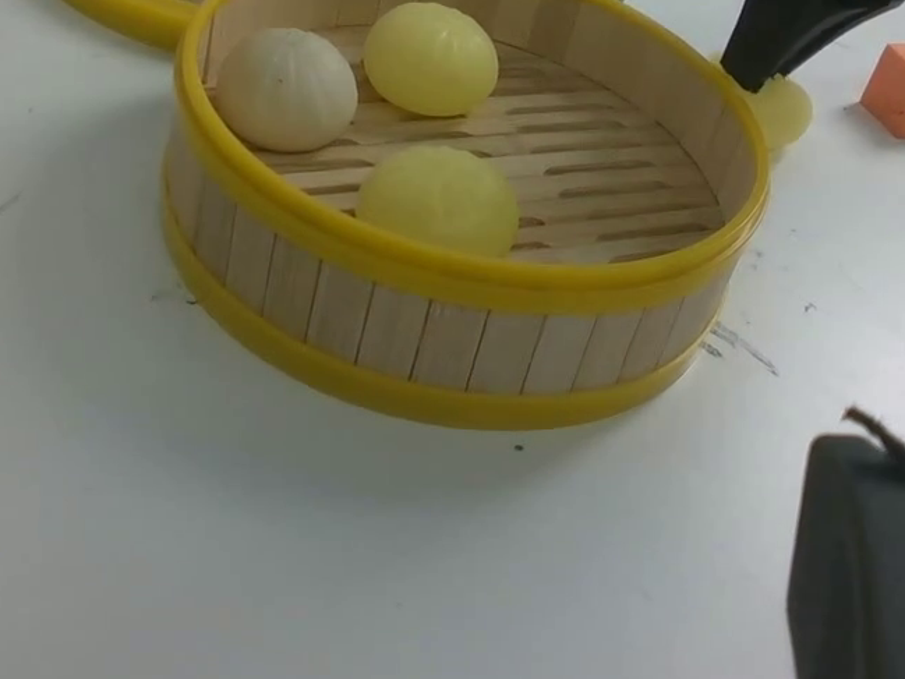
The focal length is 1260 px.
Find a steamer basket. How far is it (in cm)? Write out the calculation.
Pixel: (537, 339)
Opposite edges: (177, 116), (735, 263)
Apparent size = sqrt((735 - 177)^2 + (263 - 116)^2) = 577 px
True size: about 18.9 cm
Distance from the camera = focal length * true size / apparent size = 1260 * 18.9 / 577 = 41.3 cm
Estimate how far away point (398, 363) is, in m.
0.39
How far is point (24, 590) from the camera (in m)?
0.33
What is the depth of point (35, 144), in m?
0.48
